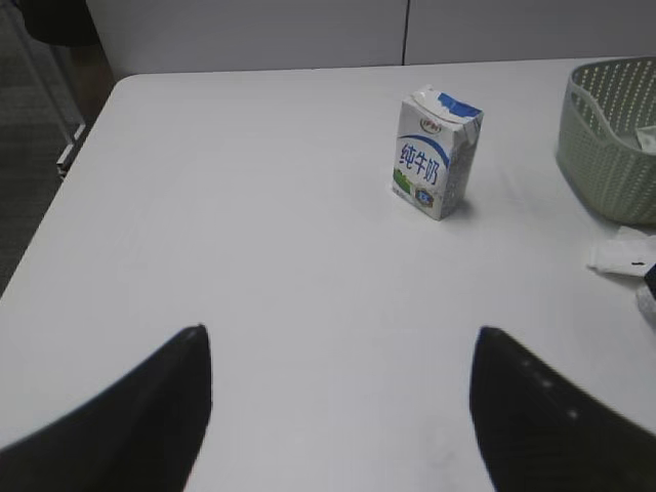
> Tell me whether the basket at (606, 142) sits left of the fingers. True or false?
False.
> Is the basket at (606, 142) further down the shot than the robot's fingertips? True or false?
False.
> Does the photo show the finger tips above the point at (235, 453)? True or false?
True.
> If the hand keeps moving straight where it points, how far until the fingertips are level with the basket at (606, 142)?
344 millimetres.
